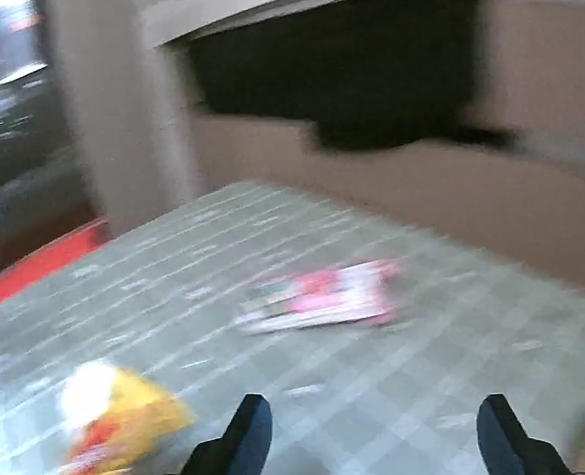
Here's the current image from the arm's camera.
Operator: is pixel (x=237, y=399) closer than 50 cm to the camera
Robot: yep
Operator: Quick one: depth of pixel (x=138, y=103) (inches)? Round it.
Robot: about 36 in
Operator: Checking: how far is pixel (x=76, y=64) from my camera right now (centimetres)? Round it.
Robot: about 80 cm
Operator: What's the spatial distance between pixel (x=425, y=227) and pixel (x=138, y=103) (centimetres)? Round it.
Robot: about 75 cm
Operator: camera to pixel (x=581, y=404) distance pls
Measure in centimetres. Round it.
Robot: about 22 cm
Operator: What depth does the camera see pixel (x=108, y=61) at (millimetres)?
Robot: about 838 mm
